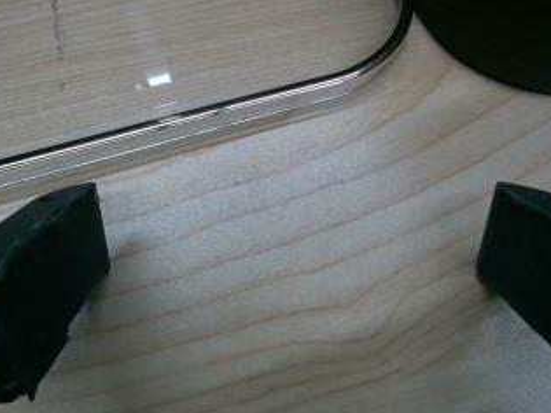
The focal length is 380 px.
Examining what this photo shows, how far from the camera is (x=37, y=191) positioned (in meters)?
0.103

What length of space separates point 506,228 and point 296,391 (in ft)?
0.189

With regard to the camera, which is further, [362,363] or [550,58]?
[550,58]

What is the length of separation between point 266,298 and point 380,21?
0.102 meters

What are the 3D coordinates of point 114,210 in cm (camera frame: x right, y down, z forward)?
(-4.4, 0.1, 10.2)

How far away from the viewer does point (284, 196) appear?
10.6 cm

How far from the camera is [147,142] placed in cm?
10.6

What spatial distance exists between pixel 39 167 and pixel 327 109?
8.4 cm

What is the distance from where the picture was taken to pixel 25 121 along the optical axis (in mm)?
110

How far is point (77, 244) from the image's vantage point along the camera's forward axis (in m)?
0.072

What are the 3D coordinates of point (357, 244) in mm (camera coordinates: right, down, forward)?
(22, 10, 102)

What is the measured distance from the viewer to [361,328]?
3.67 inches

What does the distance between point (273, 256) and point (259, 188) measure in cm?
2.0

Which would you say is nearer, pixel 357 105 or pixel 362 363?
pixel 362 363

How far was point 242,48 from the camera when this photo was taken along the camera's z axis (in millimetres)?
125

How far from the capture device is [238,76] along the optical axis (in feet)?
0.395

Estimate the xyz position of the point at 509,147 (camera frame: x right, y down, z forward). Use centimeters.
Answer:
(7.0, -1.8, 11.5)

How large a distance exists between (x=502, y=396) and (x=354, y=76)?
9.1 centimetres

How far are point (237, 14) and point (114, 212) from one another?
79mm

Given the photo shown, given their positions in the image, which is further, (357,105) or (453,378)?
(357,105)

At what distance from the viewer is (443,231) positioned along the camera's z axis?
10.4 cm
